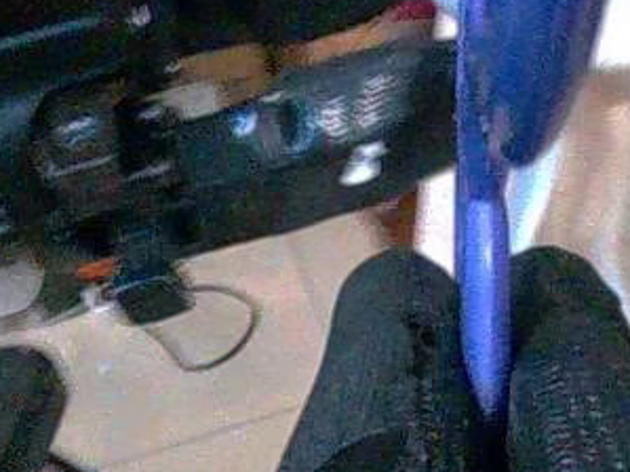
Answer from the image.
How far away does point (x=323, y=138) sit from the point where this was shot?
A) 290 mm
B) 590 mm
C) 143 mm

C

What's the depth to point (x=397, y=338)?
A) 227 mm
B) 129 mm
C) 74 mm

C

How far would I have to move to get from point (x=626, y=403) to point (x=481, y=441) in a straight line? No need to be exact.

12 mm.

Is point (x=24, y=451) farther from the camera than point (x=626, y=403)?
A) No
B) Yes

B

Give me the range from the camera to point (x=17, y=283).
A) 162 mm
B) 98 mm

A

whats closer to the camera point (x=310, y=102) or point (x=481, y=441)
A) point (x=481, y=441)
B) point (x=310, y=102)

A

